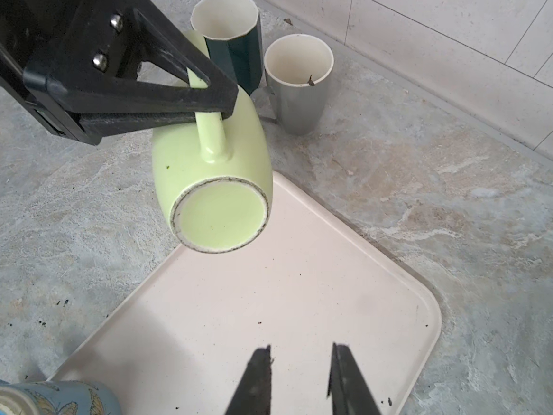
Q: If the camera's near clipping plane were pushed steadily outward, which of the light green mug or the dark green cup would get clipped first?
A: The light green mug.
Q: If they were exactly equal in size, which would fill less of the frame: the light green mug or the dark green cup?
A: The dark green cup.
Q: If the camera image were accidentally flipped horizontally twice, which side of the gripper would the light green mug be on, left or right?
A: Left.
